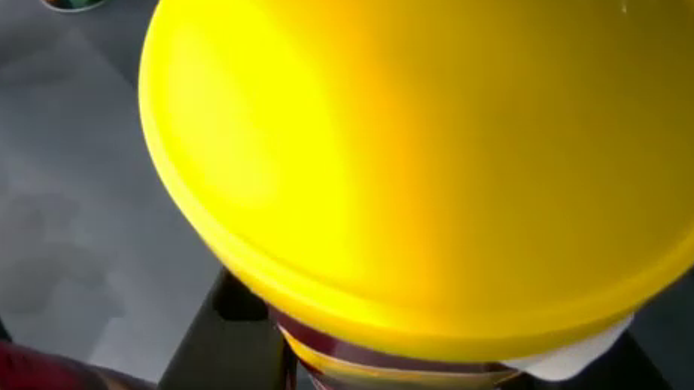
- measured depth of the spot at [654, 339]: 23.9 centimetres
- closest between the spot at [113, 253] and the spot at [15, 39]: the spot at [113, 253]
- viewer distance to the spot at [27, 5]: 37.4 centimetres
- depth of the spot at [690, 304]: 24.6 centimetres
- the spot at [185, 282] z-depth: 26.4 centimetres
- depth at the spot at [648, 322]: 24.3 centimetres
